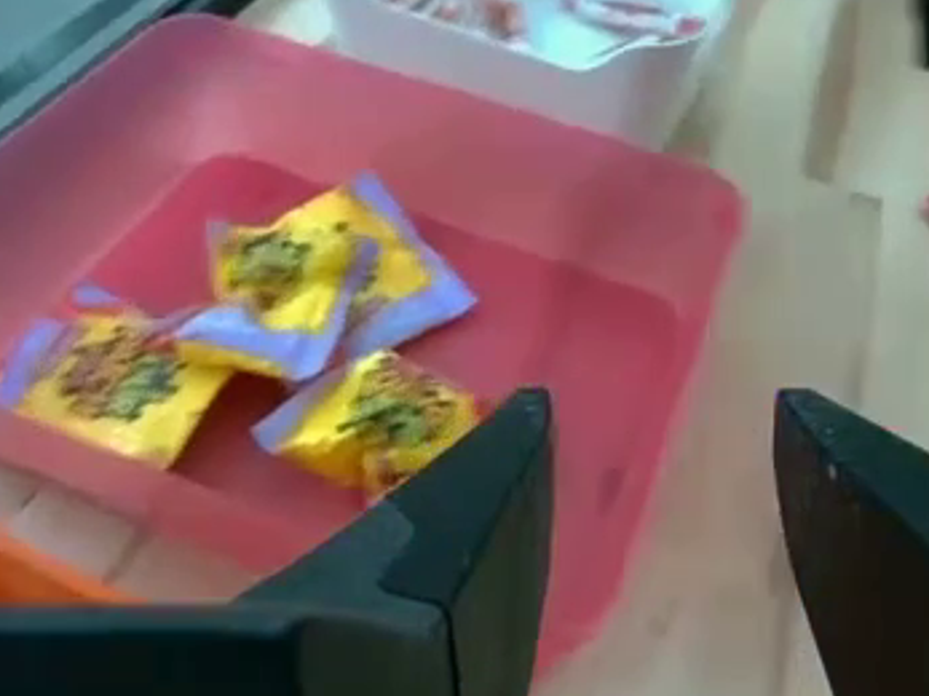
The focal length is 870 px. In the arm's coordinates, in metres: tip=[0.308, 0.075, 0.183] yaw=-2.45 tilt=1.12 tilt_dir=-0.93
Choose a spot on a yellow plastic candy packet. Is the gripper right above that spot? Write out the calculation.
Yellow plastic candy packet: at (95, 376)
Where the gripper would land: below the image
Error right in the image ~ -0.167 m
Error up in the image ~ 0.123 m
Image right, in the arm's axes = (cos(yaw), sin(yaw)) = (cos(-2.45), sin(-2.45)) = (-0.770, -0.638)
Image up, in the arm's axes = (-sin(yaw), cos(yaw)) = (0.638, -0.770)
Move = error right * image right + error up * image up = -0.167 * (-0.770, -0.638) + 0.123 * (0.638, -0.770) = (0.207, 0.012) m
Target = tip + move = (0.308, 0.075) + (0.207, 0.012) = (0.515, 0.087) m
Length of the move = sqrt(0.207**2 + 0.012**2) = 0.207 m
Lined up (within 0.02 m)? 0.207 >= 0.02, so no
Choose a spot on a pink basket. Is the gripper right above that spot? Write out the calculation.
Pink basket: at (226, 119)
Where the gripper would land: below the image
Error right in the image ~ -0.159 m
Error up in the image ~ 0.260 m
Image right, in the arm's axes = (cos(yaw), sin(yaw)) = (cos(-2.45), sin(-2.45)) = (-0.770, -0.638)
Image up, in the arm's axes = (-sin(yaw), cos(yaw)) = (0.638, -0.770)
Move = error right * image right + error up * image up = -0.159 * (-0.770, -0.638) + 0.260 * (0.638, -0.770) = (0.288, -0.099) m
Target = tip + move = (0.308, 0.075) + (0.288, -0.099) = (0.596, -0.024) m
Length of the move = sqrt(0.288**2 + (-0.099)**2) = 0.305 m
Lined up (within 0.02 m)? 0.305 >= 0.02, so no
